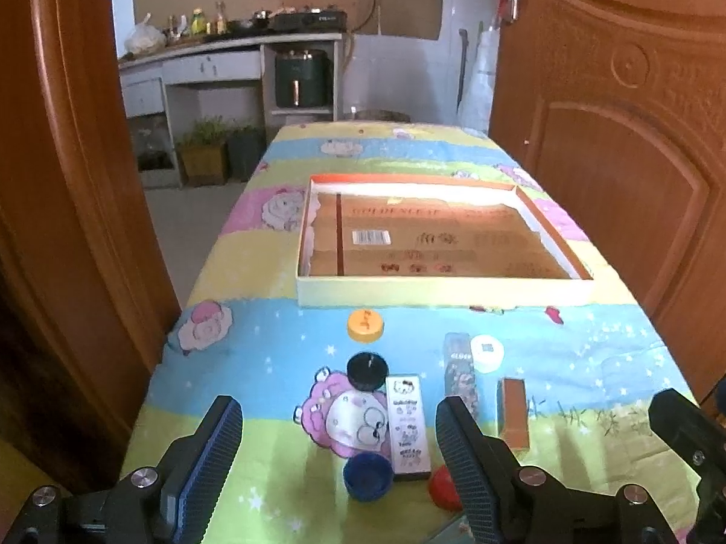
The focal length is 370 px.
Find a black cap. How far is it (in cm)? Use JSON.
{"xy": [366, 370], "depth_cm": 27.0}
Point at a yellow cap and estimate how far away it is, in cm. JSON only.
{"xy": [366, 325], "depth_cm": 30.3}
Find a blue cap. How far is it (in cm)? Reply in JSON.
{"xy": [366, 473], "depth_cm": 20.9}
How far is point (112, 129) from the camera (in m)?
0.20
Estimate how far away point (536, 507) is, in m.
0.06
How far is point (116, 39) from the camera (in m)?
1.58
